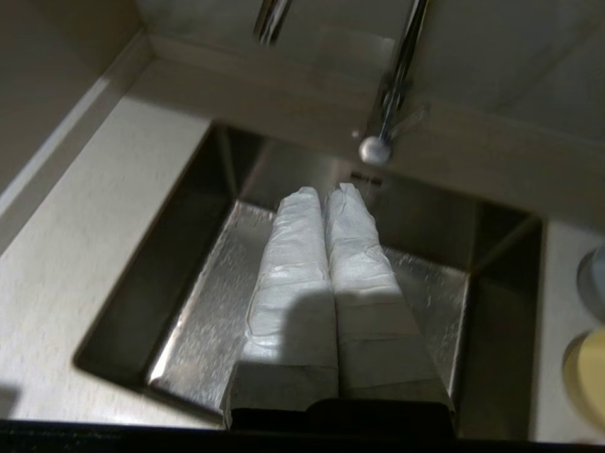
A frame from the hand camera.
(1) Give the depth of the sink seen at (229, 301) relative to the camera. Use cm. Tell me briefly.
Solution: Estimated at 71.1 cm.
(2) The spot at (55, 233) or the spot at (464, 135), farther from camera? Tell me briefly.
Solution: Looks like the spot at (464, 135).
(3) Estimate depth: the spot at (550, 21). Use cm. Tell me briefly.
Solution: Roughly 48.2 cm.
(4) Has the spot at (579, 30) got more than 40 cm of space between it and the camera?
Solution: yes
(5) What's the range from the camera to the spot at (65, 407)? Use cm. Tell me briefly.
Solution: Somewhere near 42.4 cm.
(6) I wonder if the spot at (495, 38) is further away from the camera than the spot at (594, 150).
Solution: no
